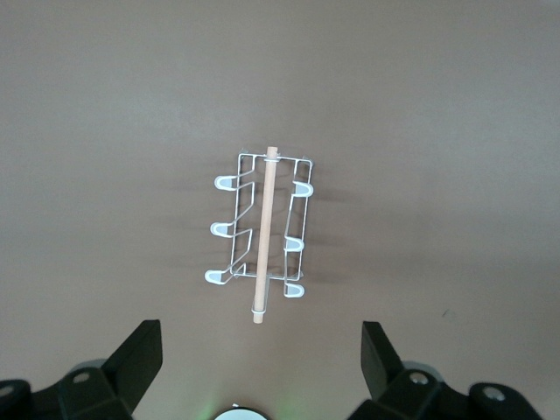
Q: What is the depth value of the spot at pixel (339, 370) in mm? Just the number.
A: 687
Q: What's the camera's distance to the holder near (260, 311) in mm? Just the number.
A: 481
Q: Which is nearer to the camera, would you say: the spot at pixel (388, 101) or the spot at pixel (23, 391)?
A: spot at pixel (23, 391)
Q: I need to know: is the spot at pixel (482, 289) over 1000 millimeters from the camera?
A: No
